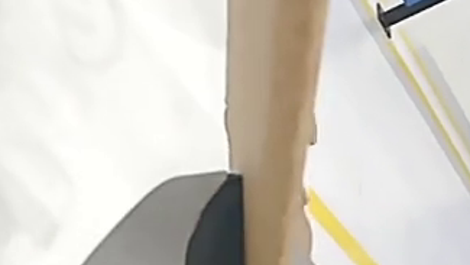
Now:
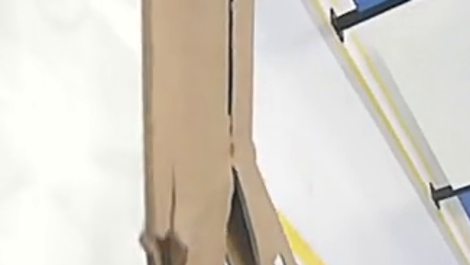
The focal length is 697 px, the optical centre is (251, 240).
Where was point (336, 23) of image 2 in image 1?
[383, 19]
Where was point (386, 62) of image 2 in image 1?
[435, 58]
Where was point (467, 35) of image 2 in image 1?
out of view
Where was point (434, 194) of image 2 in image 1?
out of view
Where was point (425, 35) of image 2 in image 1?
out of view
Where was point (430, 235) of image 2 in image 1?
out of view
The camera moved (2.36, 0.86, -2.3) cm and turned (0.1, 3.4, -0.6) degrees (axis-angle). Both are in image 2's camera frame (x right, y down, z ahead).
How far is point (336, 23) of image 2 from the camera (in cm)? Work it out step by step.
Same point in image 1: (383, 19)
Lens distortion: small
Without the rotation = (383, 19) rotated by (-0.1, -3.4, 0.6) degrees = (343, 24)
Shift in x = 343 - 336 = 7 px, too small to triangulate
Estimated depth ~ 340.2 cm
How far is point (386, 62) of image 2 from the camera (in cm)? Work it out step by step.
Same point in image 1: (435, 58)
Lens distortion: small
Without the rotation = (435, 58) rotated by (-0.1, -3.4, 0.6) degrees = (393, 63)
Shift in x = 393 - 386 = 7 px, too small to triangulate
Estimated depth ~ 363.0 cm
